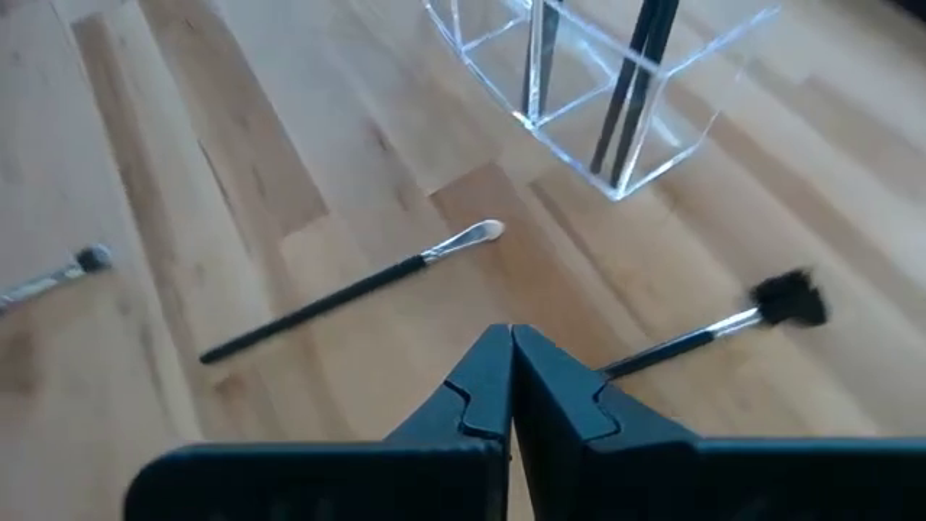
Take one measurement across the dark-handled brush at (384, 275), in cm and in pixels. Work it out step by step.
Real size ≈ 14.5 cm
Endpoints: (200, 357), (502, 224)
Size in pixels = sqrt((502 - 200)^2 + (357 - 224)^2) = 330 px
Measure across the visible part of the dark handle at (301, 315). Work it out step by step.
Real size ≈ 10.5 cm
Endpoints: (202, 361), (423, 260)
Size in pixels = sqrt((423 - 202)^2 + (361 - 260)^2) = 243 px
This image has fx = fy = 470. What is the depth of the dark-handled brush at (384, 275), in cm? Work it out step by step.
Depth = focal length * real size / size in pixels = 470 * 14.5 / 330 = 20.7 cm
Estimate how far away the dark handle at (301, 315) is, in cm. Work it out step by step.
Depth = focal length * real size / size in pixels = 470 * 10.5 / 243 = 20.3 cm
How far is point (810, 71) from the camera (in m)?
0.244
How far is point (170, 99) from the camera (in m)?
0.271
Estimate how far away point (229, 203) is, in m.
0.237
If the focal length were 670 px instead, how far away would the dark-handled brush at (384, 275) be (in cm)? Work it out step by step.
Depth = focal length * real size / size in pixels = 670 * 14.5 / 330 = 29.4 cm
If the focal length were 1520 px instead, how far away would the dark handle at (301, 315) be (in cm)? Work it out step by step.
Depth = focal length * real size / size in pixels = 1520 * 10.5 / 243 = 65.7 cm
